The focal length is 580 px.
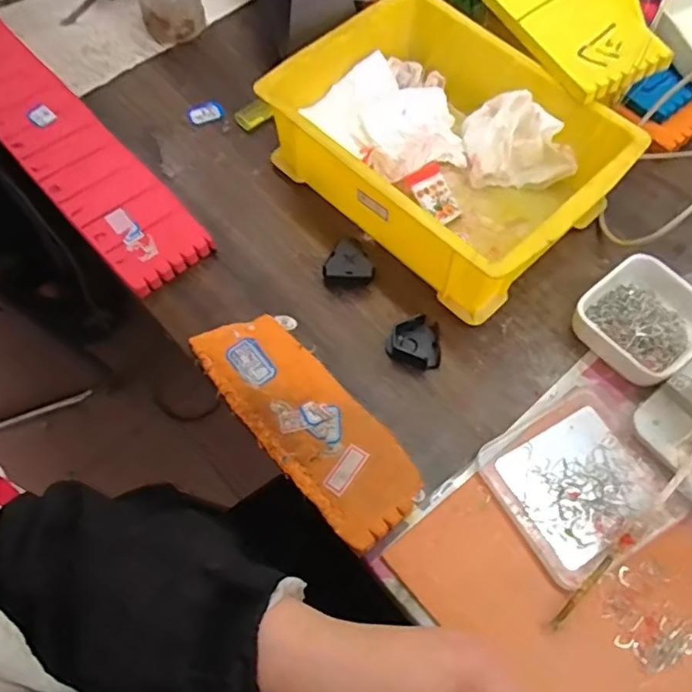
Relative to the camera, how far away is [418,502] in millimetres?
380

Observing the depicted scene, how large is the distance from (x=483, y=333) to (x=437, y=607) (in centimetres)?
20.1

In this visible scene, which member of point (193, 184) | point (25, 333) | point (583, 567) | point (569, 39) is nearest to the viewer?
point (583, 567)

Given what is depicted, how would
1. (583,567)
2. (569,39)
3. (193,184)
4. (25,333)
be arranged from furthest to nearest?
1. (25,333)
2. (193,184)
3. (569,39)
4. (583,567)

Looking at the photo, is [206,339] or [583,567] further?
[206,339]

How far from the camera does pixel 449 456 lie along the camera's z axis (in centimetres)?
39.5

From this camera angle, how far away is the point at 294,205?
507 mm

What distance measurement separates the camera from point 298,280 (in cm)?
47.2

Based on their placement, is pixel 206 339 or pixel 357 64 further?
pixel 357 64

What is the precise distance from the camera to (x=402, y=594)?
0.352 meters

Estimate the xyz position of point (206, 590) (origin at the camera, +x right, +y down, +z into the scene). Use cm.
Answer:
(-6.6, 11.6, 26.9)

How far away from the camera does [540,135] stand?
0.466 meters

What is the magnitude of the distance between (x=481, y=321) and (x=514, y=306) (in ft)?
0.107

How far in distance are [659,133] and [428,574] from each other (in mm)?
427

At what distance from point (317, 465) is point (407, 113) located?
11.20 inches

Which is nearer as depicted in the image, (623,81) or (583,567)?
(583,567)

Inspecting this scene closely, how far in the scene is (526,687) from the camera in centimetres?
32.1

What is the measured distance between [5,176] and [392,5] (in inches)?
22.69

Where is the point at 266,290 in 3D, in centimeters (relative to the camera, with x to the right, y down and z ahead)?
(-6.1, -4.1, 46.7)

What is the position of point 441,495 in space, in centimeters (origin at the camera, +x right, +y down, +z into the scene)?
(6.4, 10.1, 38.2)

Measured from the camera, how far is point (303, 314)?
46.0cm

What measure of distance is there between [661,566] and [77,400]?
42.13 inches

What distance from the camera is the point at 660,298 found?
44.3cm
